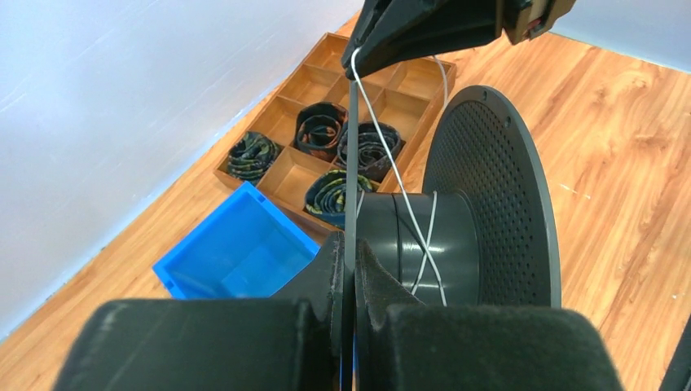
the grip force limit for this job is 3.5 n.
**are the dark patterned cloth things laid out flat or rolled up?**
rolled up

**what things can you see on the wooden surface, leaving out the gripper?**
blue bin, wooden compartment tray, rolled dark fabric items, dark perforated spool, white cord

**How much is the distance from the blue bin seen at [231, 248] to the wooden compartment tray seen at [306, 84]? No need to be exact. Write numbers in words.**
three hundred forty-six millimetres

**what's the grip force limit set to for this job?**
the grip force limit is 3.5 n.

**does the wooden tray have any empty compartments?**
yes, some of its compartments are empty.

